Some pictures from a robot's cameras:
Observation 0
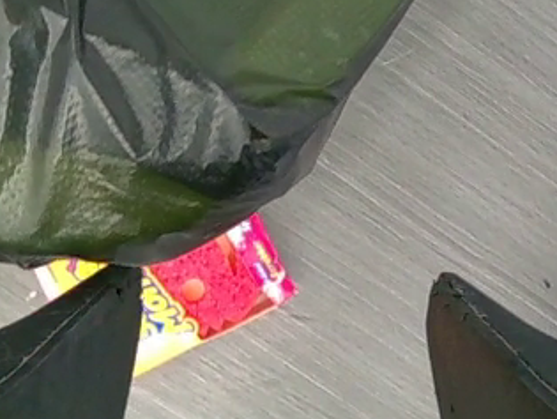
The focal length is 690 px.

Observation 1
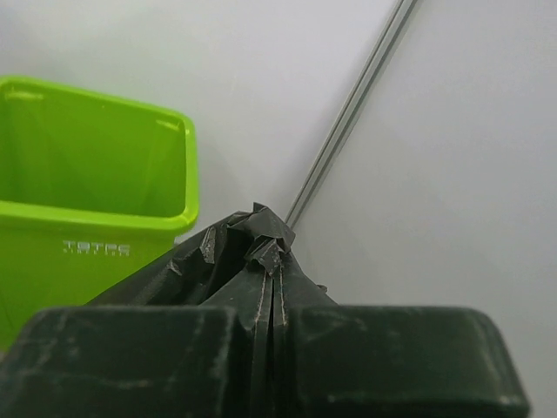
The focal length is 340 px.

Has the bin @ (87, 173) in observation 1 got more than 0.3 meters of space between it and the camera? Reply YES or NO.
YES

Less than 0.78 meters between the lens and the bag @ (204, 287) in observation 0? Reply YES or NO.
YES

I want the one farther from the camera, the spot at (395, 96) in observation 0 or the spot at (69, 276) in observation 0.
the spot at (395, 96) in observation 0

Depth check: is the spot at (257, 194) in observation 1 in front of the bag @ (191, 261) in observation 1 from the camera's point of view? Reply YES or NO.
NO

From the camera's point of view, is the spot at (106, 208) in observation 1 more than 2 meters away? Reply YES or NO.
NO

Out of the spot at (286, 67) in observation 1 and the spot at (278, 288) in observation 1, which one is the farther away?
the spot at (286, 67) in observation 1

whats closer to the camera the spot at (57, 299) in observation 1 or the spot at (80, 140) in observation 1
the spot at (57, 299) in observation 1

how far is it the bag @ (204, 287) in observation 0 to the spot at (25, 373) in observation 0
0.359 meters

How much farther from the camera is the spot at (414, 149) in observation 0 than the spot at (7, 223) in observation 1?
0.166 meters

